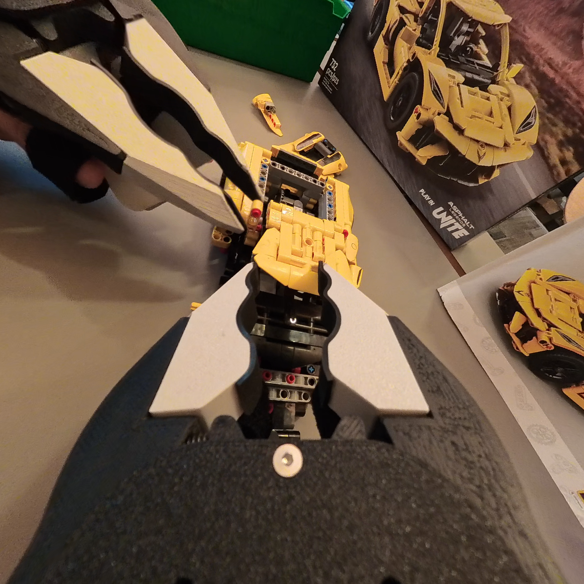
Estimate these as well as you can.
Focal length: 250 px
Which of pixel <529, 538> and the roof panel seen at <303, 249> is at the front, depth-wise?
Pixel <529, 538>.

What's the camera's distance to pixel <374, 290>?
26.7 cm.

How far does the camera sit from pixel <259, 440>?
5.4 cm.

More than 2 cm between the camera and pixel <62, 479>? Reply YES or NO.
YES.

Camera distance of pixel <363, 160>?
39.2 cm.

